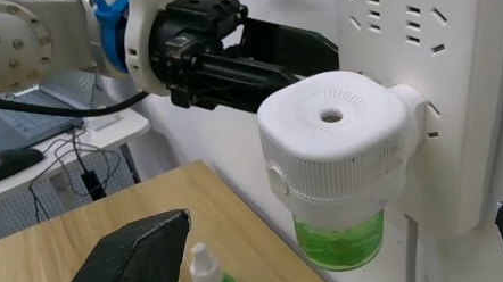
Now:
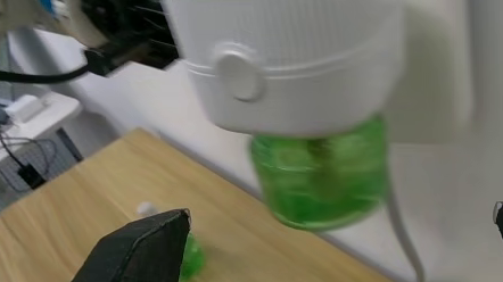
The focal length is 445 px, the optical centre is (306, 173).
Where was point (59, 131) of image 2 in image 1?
[123, 145]
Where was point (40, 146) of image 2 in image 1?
[106, 156]
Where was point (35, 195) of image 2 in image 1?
[96, 205]
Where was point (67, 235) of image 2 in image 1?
hidden
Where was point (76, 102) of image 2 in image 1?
[146, 122]
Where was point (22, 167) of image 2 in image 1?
[86, 172]
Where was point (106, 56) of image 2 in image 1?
moved
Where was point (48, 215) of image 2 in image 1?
[103, 227]
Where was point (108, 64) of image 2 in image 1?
moved
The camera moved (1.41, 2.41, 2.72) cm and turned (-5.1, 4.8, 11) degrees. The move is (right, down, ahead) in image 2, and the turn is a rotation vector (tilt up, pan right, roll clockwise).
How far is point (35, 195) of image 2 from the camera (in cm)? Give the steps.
In image 1: (96, 205)
Lens distortion: small
Without the rotation = (96, 205) rotated by (5.1, -4.8, -11) degrees = (57, 211)
Parallax in x = 57 − 35 = 22 px
Pixels from centre = 57 − 306 = -249 px
Depth = (focal length × move right − pixels from centre × move ahead) ÷ parallax = (445 × 1.41 − (-249) × 2.72) ÷ 22 = (627.45 − (-677.28)) ÷ 22 = 1304.73 ÷ 22 = 59.3 cm
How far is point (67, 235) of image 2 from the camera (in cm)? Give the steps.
In image 1: hidden, so can't triangulate
Depth ≈ 50.2 cm
